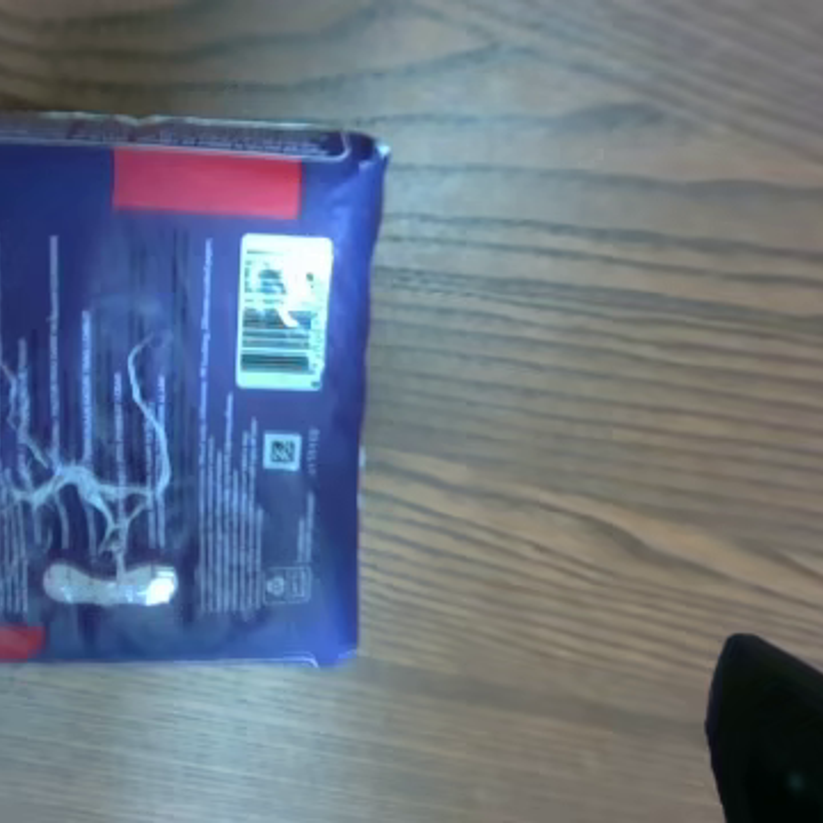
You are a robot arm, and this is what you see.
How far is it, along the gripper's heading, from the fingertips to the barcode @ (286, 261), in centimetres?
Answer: approximately 8.2 cm
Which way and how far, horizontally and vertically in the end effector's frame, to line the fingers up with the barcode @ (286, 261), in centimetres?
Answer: left: 0.7 cm; up: 3.2 cm
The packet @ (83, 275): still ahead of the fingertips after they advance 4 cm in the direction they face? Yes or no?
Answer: yes
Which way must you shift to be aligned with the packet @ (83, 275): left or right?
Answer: left
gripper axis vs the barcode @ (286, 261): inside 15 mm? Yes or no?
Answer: no
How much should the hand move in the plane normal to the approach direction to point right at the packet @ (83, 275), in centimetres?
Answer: left: 4.7 cm; up: 3.1 cm
